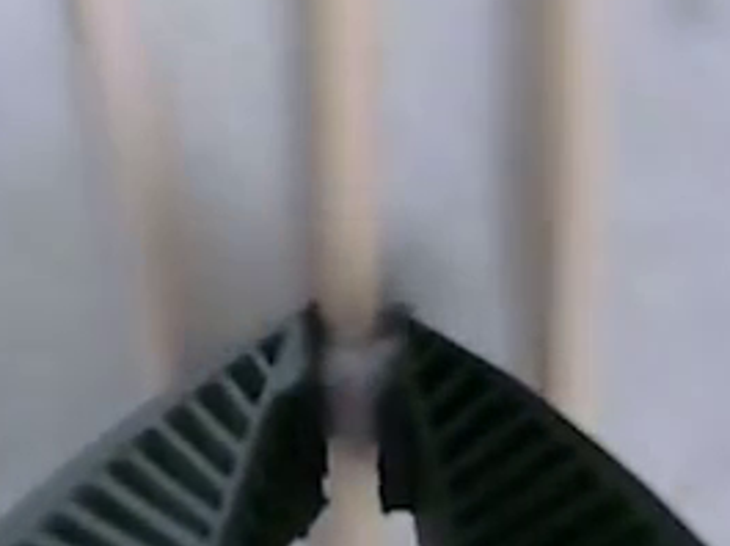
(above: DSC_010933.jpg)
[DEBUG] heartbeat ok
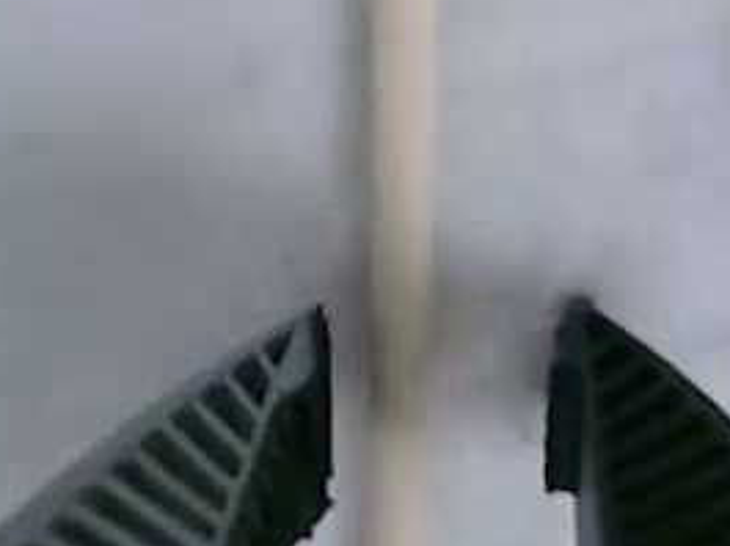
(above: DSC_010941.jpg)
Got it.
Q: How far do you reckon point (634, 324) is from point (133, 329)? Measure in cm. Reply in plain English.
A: The vector from point (634, 324) to point (133, 329) has a length of 5.5 cm.
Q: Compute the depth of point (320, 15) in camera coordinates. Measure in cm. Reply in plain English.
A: In this image, the depth of point (320, 15) is roughly 12.3 cm.
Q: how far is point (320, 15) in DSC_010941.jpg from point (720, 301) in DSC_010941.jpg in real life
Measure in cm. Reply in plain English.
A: The distance of point (720, 301) in DSC_010941.jpg from point (320, 15) in DSC_010941.jpg is about 5.2 cm.
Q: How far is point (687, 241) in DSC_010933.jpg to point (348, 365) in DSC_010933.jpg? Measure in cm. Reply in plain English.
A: In the real scene, point (687, 241) in DSC_010933.jpg and point (348, 365) in DSC_010933.jpg are separated by 3.8 cm, point to point.
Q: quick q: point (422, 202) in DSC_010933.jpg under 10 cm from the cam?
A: No.
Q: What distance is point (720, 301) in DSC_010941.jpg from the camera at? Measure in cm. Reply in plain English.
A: The image puts point (720, 301) in DSC_010941.jpg at a depth of 13.3 cm.
